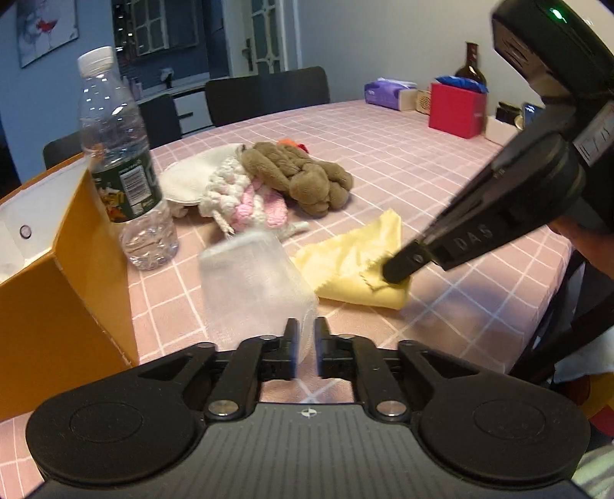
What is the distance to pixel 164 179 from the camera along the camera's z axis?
316 millimetres

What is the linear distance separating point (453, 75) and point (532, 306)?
2.425ft

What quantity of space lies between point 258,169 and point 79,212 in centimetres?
18.5

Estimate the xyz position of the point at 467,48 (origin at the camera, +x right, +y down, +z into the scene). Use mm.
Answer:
(409, -542, 510)

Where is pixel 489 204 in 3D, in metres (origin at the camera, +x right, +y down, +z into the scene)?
(0.071, -0.021, 0.096)

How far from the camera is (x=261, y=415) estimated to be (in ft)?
0.183

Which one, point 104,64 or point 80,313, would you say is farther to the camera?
point 104,64

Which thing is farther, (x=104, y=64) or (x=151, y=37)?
(x=151, y=37)

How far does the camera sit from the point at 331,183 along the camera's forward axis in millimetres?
319

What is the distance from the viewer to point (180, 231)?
0.315 meters

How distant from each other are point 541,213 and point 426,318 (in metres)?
0.141

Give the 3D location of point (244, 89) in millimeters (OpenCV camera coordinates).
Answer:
(-200, -506, 746)

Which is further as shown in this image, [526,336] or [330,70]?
[330,70]

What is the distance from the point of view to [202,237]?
30.3cm

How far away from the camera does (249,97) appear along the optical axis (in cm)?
75.7

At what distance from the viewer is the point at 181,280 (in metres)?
0.253

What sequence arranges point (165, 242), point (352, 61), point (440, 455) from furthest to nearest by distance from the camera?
1. point (352, 61)
2. point (165, 242)
3. point (440, 455)

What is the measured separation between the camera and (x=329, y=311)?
0.718ft

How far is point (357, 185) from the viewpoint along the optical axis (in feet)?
1.232

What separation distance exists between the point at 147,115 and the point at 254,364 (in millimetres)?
795

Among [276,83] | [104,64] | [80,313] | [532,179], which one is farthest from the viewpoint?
[276,83]

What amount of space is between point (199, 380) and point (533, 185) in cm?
13.2

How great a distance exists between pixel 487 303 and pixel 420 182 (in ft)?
0.742
